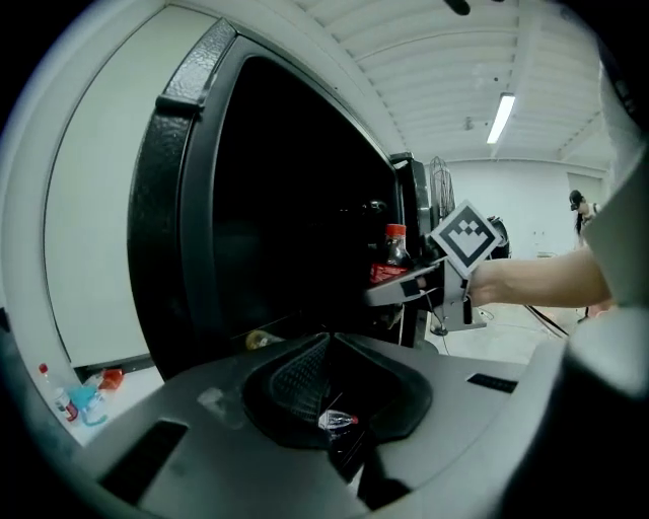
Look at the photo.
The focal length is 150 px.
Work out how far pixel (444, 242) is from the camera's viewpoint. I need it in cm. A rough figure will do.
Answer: About 15 centimeters.
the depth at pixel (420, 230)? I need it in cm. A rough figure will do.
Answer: About 28 centimeters.
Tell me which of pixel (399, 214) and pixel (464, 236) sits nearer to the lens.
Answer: Pixel (464, 236).
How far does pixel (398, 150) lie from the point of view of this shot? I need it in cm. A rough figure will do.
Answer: About 226 centimeters.
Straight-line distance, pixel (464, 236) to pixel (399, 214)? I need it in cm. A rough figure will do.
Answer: About 17 centimeters.
